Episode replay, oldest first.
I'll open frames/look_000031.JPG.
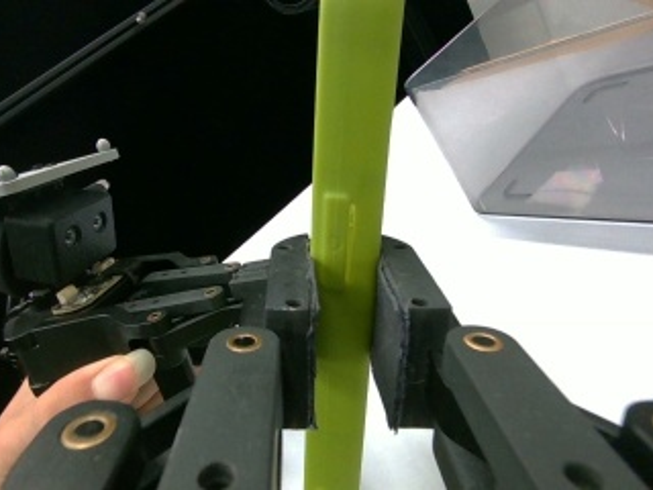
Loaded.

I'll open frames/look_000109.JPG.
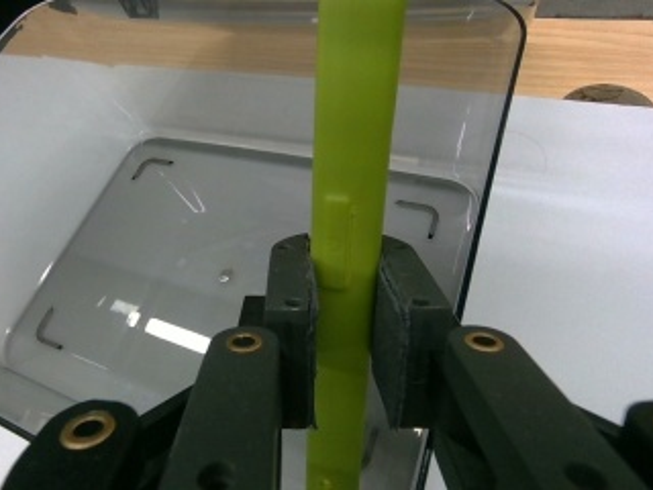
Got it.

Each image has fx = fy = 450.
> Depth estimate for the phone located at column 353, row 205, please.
3.4 inches.
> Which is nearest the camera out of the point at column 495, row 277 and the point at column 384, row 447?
The point at column 384, row 447.
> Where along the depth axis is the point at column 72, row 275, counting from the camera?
9.7 inches.
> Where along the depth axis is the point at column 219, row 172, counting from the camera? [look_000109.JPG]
10.4 inches.
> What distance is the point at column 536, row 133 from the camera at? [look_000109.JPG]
9.3 inches.
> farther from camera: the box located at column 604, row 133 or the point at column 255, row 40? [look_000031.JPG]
The point at column 255, row 40.
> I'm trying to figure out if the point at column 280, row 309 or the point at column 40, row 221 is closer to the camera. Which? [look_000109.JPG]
The point at column 280, row 309.
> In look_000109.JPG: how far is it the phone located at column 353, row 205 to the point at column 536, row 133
7.4 inches.
